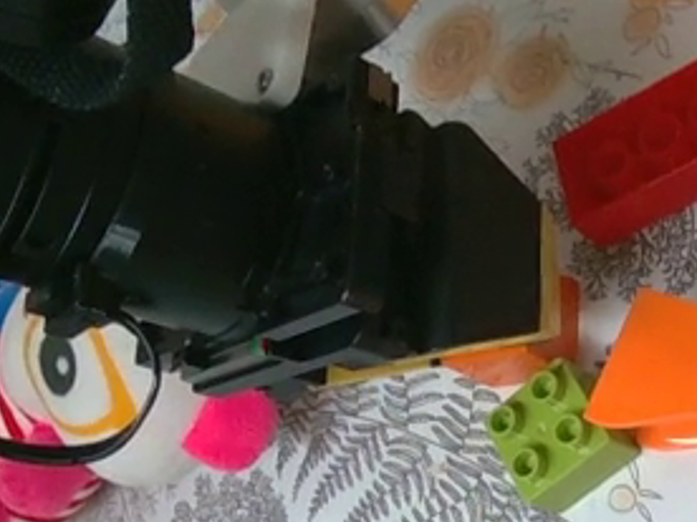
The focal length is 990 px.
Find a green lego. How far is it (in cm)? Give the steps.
Position in the image: (559, 455)
Opposite edges: (519, 394), (593, 487)
Apparent size = sqrt((593 - 519)^2 + (487 - 394)^2) = 119 px
Actual size: about 3.4 cm
Distance = focal length * actual size / apparent size = 990 * 3.4 / 119 = 28.3 cm
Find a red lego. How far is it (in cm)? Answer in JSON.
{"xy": [695, 134], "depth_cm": 27.6}
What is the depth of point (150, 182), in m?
0.200
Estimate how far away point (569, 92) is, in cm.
33.3
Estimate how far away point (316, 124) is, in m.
0.224
